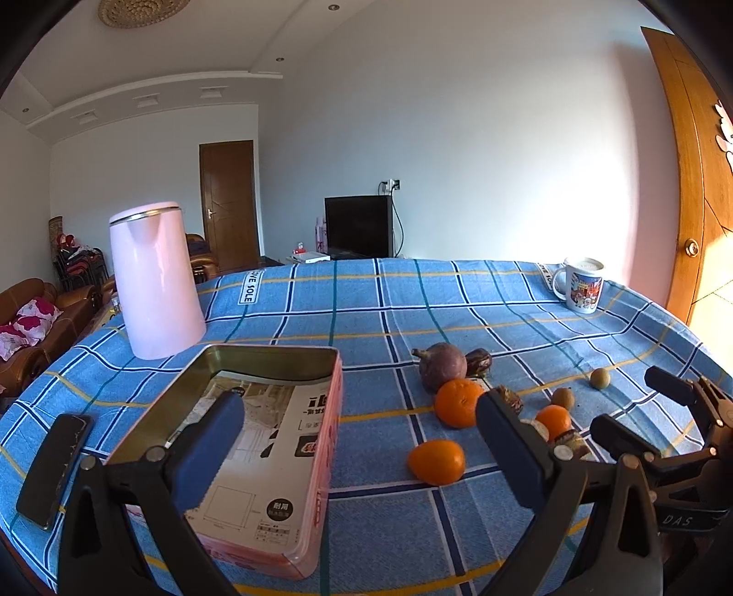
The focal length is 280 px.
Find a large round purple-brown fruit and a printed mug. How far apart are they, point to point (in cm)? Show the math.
Large round purple-brown fruit: at (441, 363), depth ≈ 25.0 cm
Printed mug: at (584, 274), depth ≈ 39.5 cm
Offset in the image plane ≈ 36.6 cm
Depth offset = 39.5 - 25.0 = 14.5 cm
Total distance = √(offset in the image plane² + depth offset²) = √(36.6² + 14.5²) = 39.4 cm
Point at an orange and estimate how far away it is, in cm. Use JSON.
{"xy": [436, 462], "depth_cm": 16.2}
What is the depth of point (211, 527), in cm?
12.7
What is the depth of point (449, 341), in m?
0.360
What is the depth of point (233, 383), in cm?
27.7
